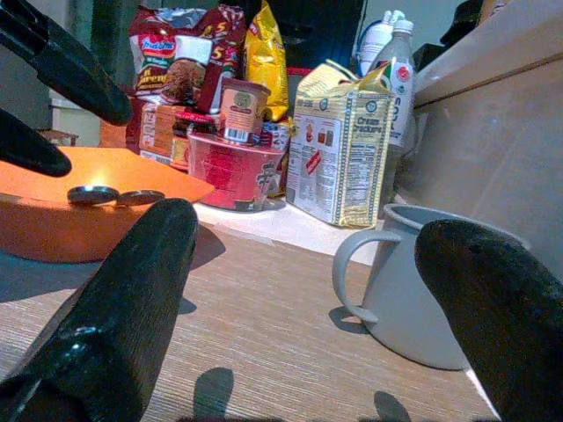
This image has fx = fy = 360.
Seen from the camera, the point at <524, 389> lies at a depth of 6.7 centimetres.
distance from the point at <524, 389> to the point at <240, 192> is roughly 39.7 centimetres
Along the viewing axis, the point at <355, 54> lies beyond the point at <240, 192> by 24.2 centimetres.
Going straight from the point at <173, 147> to the point at <355, 54> covers 39.9 centimetres.
The point at <475, 44> sits 31.1 centimetres from the camera.
The distance from the camera to the point at <173, 147> comes out to 54.0 centimetres.
Between the point at <328, 72> and the point at <147, 192>, the one lying at greater depth is the point at <328, 72>.
